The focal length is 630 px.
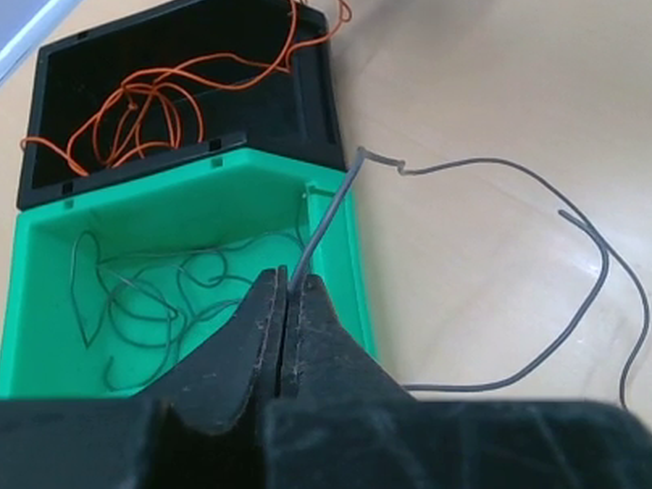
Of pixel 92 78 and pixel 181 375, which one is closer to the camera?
pixel 181 375

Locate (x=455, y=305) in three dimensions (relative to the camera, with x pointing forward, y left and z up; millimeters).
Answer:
(334, -68, -32)

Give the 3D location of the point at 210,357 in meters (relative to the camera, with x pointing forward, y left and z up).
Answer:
(0.093, 0.017, -0.016)

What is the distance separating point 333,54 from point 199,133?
105mm

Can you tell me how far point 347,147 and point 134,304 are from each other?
0.162 meters

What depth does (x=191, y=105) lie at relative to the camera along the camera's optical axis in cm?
43.5

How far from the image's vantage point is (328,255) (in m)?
0.314

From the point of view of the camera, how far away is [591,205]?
332 millimetres

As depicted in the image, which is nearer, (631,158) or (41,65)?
(631,158)

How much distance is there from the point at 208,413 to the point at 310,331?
0.036 meters

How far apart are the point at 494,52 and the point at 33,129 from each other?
0.285m

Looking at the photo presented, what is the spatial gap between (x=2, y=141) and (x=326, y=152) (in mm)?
297

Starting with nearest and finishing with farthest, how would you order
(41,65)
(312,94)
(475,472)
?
(475,472) < (312,94) < (41,65)

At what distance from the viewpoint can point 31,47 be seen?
20.96 inches

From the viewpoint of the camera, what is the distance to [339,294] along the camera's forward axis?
30.9cm

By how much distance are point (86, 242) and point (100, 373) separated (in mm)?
76

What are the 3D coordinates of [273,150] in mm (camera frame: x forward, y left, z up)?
(324, 27, 48)

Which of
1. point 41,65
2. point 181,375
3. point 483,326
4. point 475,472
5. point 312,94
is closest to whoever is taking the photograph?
point 475,472

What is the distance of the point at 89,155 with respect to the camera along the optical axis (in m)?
0.398

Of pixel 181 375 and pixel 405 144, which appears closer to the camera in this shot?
pixel 181 375

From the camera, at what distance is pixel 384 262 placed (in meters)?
0.355

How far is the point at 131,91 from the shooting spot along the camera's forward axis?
0.416m

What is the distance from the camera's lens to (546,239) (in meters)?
0.332
